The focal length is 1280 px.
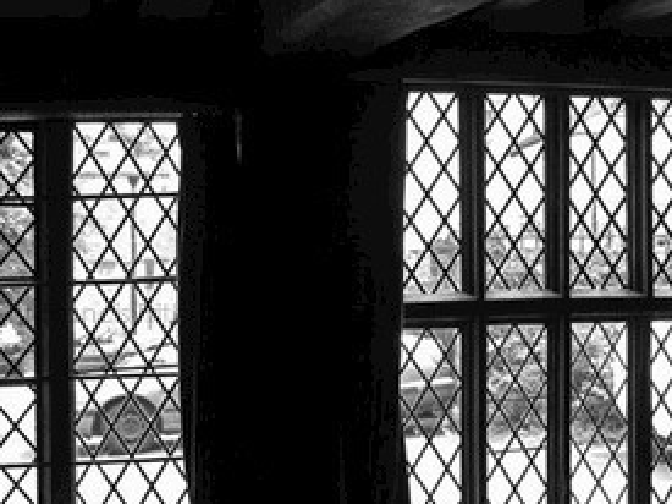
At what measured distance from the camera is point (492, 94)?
16.4ft

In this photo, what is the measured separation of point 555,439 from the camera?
505cm

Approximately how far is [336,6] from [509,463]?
7.56 feet

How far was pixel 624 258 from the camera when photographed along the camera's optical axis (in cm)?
525

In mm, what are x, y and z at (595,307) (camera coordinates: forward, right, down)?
(5107, 1048, 221)

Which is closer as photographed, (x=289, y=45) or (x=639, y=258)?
(x=289, y=45)

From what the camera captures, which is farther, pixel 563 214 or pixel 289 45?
pixel 563 214

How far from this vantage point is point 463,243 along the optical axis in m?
5.06

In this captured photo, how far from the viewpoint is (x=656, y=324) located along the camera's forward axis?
5.23 meters

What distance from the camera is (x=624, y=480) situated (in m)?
5.20

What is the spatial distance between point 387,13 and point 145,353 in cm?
178

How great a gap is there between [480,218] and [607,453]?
3.68ft

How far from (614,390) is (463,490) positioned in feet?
2.52

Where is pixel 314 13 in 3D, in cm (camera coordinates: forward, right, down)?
(365, -6, -67)

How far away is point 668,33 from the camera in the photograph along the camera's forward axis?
193 inches

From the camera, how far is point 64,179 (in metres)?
4.69

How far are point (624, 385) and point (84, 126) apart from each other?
7.79 feet

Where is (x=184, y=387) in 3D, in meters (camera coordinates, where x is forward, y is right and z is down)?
(4.54, -0.53, 0.48)

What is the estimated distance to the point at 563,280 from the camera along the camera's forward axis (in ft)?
16.7

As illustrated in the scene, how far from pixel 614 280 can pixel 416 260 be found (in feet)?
2.84
